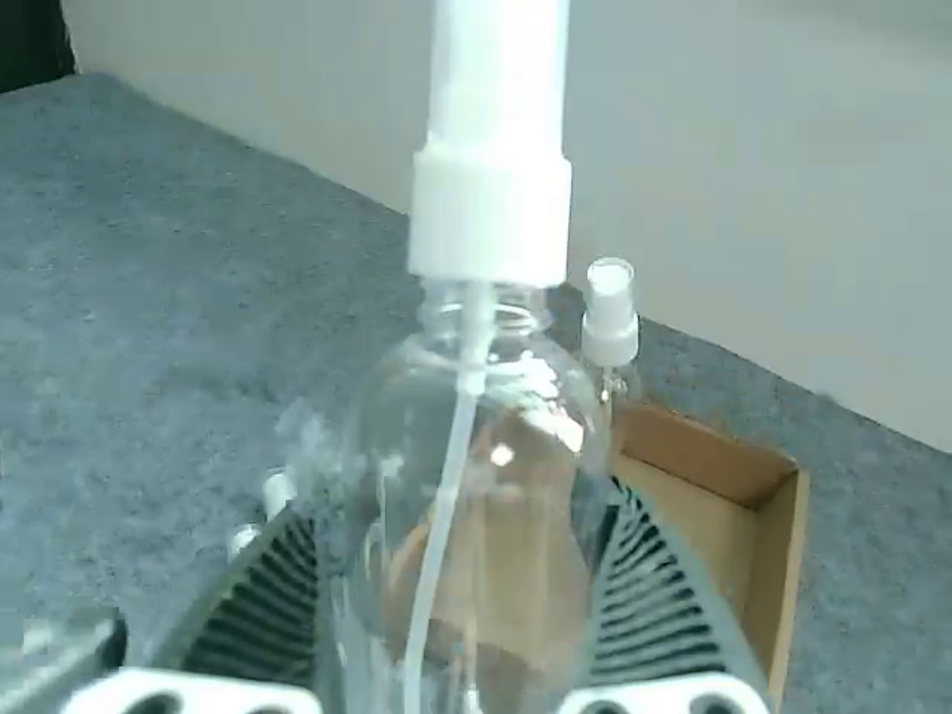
more distant of the cardboard box / the bottle @ 610,323:
the cardboard box
